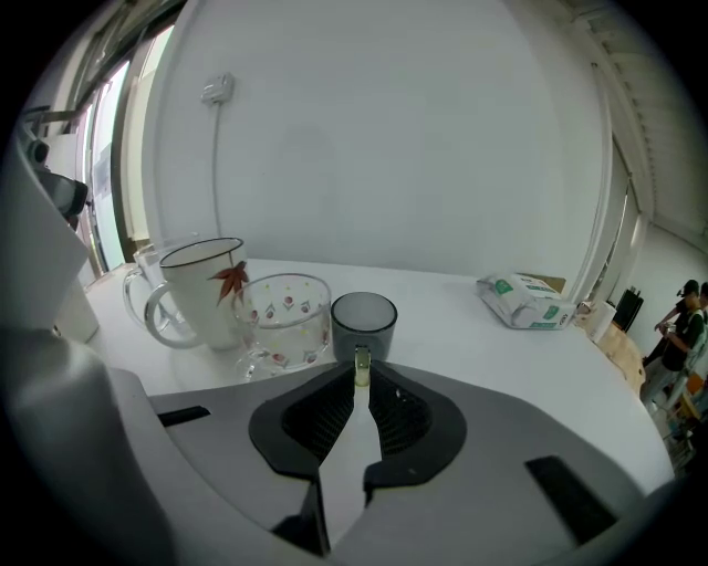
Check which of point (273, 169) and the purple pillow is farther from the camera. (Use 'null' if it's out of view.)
null
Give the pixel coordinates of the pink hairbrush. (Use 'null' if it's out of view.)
null
